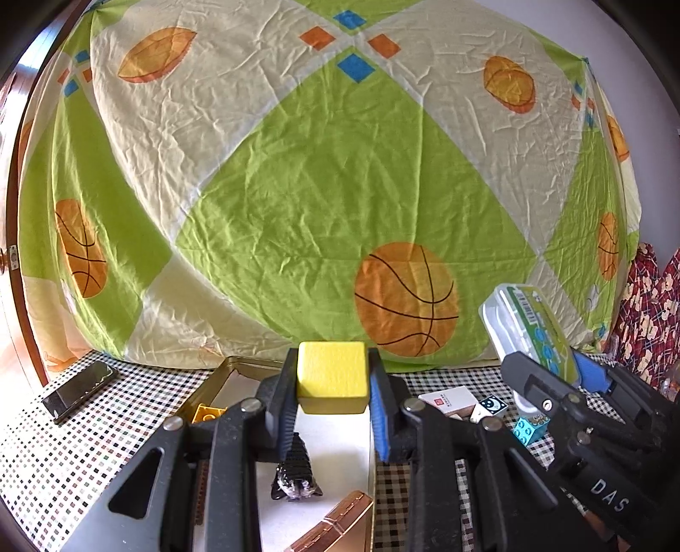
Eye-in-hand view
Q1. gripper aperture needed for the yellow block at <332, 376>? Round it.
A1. 3 cm.

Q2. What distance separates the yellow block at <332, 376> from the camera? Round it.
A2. 10 cm.

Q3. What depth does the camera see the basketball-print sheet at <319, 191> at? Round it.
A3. 28 cm.

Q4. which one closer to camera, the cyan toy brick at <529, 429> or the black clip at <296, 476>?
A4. The black clip.

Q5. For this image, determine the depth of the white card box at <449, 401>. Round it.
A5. 28 cm.

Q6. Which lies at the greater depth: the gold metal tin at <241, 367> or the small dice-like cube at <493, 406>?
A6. The gold metal tin.

